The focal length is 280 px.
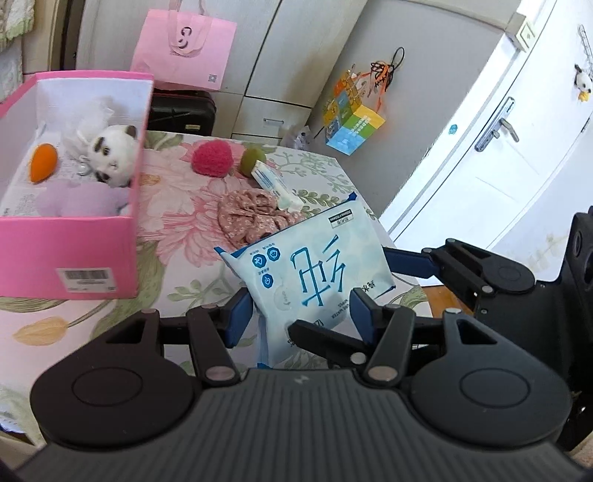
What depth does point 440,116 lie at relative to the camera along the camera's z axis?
652 millimetres

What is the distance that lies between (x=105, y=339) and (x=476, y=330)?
0.122 meters

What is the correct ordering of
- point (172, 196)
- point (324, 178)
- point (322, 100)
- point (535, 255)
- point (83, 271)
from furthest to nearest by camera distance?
point (535, 255) > point (322, 100) > point (324, 178) > point (172, 196) > point (83, 271)

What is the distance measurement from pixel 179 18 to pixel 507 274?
99.5 centimetres

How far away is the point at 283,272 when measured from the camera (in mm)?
159

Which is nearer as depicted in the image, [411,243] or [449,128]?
[449,128]

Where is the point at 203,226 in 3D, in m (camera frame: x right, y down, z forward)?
(-0.112, -0.002, 0.313)

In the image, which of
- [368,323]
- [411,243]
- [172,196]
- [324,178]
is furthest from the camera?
[411,243]

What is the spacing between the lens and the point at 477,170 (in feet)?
2.608

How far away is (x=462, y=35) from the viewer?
544 millimetres

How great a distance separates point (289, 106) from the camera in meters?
1.158

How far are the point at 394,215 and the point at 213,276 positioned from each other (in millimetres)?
733

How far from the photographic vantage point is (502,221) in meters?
1.126

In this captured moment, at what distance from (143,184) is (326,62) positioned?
1.027 meters

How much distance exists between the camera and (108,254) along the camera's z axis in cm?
16.2

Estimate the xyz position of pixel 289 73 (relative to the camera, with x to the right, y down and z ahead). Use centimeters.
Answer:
(-3.9, -64.5, 102.1)

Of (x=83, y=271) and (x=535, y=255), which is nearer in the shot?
(x=83, y=271)

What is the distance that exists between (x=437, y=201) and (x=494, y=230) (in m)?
0.622

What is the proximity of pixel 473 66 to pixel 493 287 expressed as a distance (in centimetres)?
70.9

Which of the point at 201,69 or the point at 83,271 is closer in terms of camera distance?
the point at 83,271

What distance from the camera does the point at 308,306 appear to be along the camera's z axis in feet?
0.532

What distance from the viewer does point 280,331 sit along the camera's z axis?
0.488 feet

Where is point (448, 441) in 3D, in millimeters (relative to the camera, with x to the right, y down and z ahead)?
(29, 42, 36)
